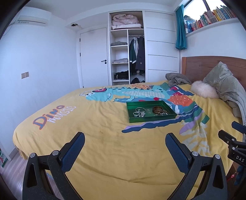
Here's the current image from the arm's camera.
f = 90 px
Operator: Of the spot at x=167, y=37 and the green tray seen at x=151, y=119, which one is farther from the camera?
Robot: the spot at x=167, y=37
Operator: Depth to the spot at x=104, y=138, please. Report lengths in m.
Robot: The spot at x=104, y=138 sits about 0.418m away.
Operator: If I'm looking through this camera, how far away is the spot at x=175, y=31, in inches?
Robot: 51.0in, roughly.
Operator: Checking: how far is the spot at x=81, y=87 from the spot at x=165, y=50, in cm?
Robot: Roughly 245.4cm in a straight line.
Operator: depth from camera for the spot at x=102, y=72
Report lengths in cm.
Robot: Depth: 239.4cm.
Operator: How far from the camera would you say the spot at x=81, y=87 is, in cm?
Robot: It's about 263.1cm away.
